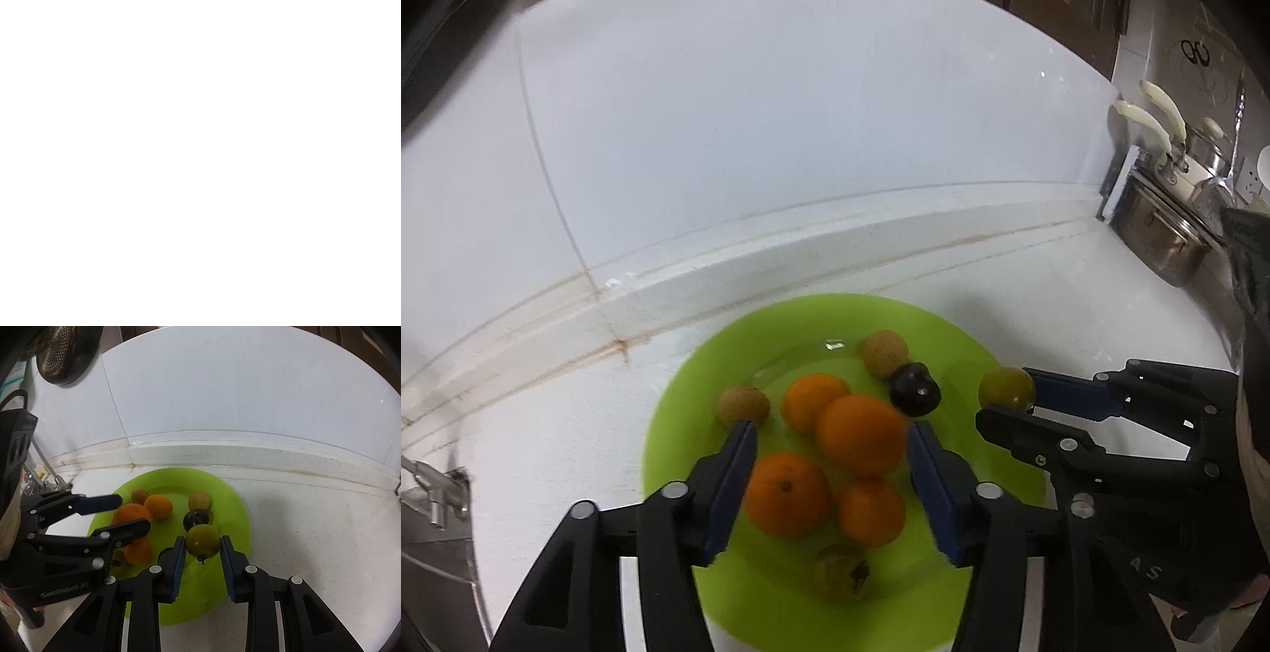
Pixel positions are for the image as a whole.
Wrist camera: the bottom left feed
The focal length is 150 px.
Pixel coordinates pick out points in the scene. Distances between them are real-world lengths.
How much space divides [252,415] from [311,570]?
8.78 inches

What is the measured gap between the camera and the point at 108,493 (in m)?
0.254

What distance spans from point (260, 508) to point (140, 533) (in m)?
0.154

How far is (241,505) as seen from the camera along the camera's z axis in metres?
0.180

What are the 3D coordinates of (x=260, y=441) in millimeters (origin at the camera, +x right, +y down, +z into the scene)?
(92, -91, 223)

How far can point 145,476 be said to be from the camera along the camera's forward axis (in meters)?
0.238

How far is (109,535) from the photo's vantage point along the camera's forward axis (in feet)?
0.294

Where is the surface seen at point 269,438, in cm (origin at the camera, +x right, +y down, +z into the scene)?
(10.6, -9.5, 21.7)

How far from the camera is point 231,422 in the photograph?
0.214 m

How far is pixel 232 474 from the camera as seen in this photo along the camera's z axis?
0.812ft

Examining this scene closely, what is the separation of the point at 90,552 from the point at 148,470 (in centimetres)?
22.9

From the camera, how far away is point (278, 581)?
69 millimetres

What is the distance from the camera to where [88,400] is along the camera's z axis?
0.640 ft

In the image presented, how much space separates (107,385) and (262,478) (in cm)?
31.4

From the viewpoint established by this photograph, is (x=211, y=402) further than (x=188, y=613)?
Yes

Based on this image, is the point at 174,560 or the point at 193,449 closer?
the point at 174,560

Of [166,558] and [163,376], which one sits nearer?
[166,558]

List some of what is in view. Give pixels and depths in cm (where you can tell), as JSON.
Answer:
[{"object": "green tomato", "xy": [202, 543], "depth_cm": 10.7}, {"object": "tap", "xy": [62, 483]}, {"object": "dark colander", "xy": [63, 356]}, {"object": "blurred orange", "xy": [133, 514], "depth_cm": 15.1}, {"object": "dark plum", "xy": [195, 518], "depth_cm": 16.7}, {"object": "lime green plate", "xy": [233, 501], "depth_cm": 18.7}]
